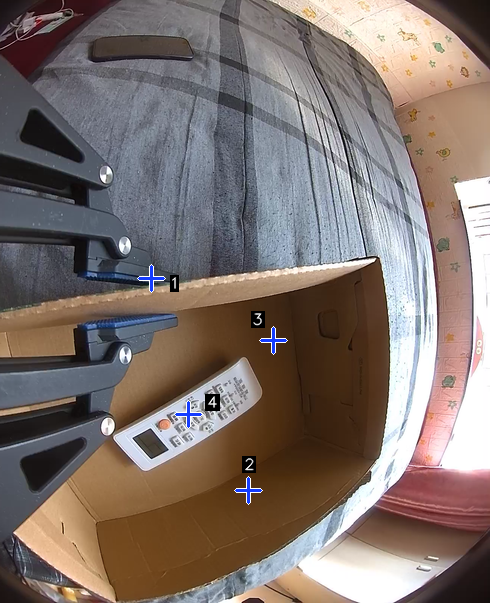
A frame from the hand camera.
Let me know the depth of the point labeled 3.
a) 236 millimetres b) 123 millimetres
a
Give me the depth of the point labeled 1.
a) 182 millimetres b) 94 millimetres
b
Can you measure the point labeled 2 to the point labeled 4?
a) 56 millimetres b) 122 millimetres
b
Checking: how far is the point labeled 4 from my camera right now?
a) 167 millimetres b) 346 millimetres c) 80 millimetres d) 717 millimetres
a
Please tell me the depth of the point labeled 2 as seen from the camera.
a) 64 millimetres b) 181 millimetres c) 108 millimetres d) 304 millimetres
b
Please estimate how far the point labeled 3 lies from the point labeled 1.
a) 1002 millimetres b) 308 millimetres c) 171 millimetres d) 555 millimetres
c
